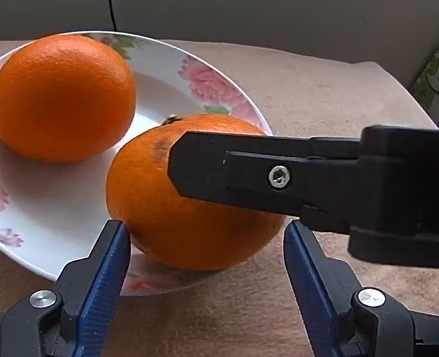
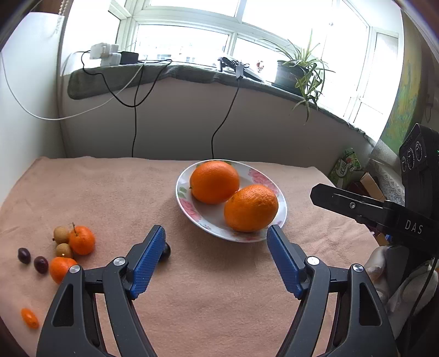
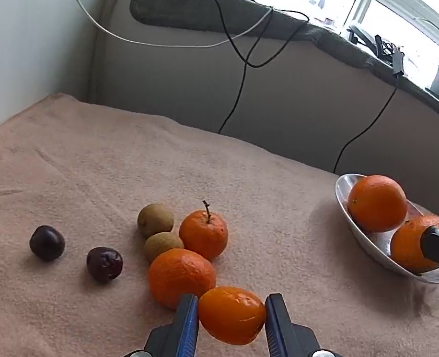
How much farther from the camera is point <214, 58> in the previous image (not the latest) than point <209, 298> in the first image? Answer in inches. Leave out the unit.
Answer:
32.0
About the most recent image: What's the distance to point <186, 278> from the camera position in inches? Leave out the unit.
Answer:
6.2
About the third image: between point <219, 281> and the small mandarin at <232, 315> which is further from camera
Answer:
point <219, 281>
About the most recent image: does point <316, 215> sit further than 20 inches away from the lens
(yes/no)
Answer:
no
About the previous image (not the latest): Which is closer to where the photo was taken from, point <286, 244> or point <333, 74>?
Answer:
point <286, 244>
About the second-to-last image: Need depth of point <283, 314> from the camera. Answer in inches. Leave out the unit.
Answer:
5.7
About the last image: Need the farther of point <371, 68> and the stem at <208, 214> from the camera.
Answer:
point <371, 68>
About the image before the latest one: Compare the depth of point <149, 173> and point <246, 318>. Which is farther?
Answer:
point <149, 173>
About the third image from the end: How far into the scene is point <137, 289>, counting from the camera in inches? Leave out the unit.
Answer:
5.2
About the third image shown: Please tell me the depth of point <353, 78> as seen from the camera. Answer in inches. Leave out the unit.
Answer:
18.7
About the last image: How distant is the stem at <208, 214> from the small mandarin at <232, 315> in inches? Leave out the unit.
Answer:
4.4
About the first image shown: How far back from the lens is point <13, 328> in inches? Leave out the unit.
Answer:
2.7
